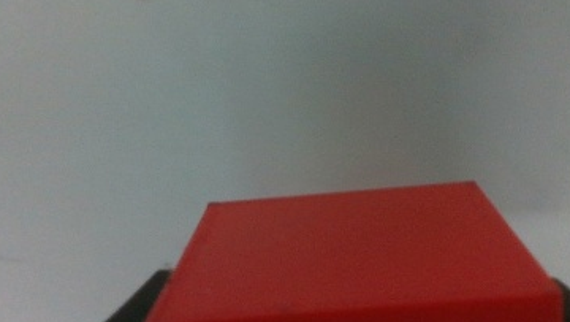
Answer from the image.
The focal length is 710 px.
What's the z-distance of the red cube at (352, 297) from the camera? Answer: roughly 8.6cm
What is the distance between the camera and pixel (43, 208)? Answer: roughly 15.5cm
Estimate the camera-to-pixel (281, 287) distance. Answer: roughly 9.2cm
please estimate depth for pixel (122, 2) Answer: roughly 14.3cm
